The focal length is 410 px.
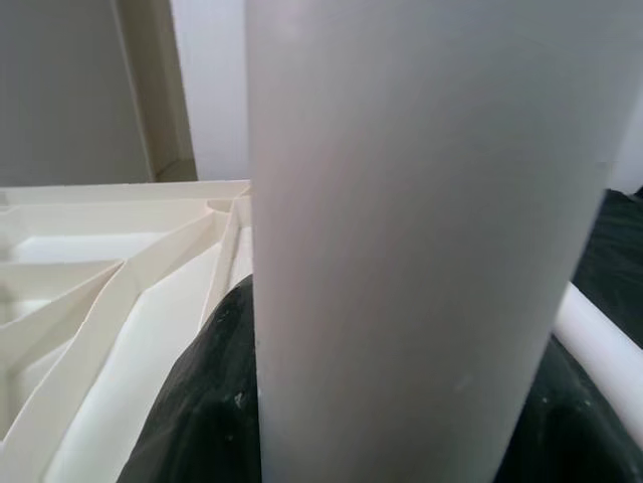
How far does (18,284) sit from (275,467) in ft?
1.084

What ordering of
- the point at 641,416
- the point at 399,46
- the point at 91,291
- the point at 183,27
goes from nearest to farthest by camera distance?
the point at 399,46, the point at 641,416, the point at 91,291, the point at 183,27

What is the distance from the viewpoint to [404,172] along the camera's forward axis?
47 millimetres

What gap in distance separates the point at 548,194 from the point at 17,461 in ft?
0.775

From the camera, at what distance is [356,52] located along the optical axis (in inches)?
1.73

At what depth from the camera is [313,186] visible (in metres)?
0.051

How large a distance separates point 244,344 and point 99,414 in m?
0.199

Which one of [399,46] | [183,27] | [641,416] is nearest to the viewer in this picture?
[399,46]

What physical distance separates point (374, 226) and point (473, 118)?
0.65 inches

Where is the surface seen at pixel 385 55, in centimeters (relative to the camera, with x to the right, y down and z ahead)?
(0.7, -1.9, 4.3)

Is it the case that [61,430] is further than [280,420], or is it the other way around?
[61,430]

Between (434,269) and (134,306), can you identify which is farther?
(134,306)

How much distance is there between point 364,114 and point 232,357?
39 millimetres

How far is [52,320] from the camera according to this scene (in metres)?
0.269

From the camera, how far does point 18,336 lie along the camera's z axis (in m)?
0.250

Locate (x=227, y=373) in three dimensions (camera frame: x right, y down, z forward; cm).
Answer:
(-1.3, 2.0, 5.9)

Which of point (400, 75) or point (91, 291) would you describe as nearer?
point (400, 75)

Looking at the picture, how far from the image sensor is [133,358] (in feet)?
0.830

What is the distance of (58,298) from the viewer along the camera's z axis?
0.914 feet

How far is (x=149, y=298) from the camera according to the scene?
312mm

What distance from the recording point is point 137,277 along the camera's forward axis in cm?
32.5

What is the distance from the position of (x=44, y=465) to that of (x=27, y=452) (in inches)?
0.42

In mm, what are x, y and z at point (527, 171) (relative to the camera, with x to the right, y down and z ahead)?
(24, -7, 47)
